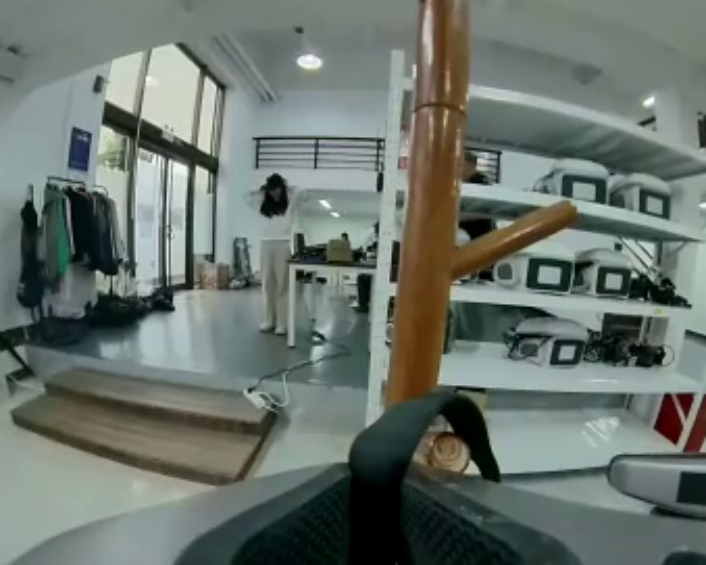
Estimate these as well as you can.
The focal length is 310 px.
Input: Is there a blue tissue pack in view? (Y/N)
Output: N
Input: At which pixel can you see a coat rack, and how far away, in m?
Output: (425,159), 0.16 m
